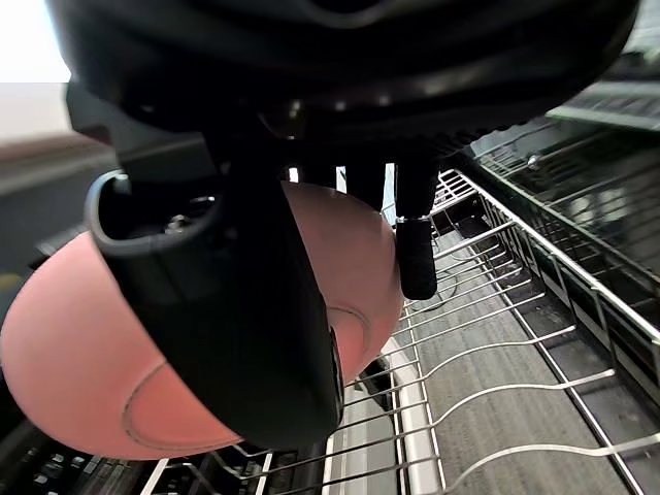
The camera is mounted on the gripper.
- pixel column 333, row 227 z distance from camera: 0.096 m
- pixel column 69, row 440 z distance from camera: 0.086 m
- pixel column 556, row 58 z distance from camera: 0.046 m
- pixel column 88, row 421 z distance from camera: 0.084 m
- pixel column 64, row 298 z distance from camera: 0.077 m
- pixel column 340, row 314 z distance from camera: 0.099 m
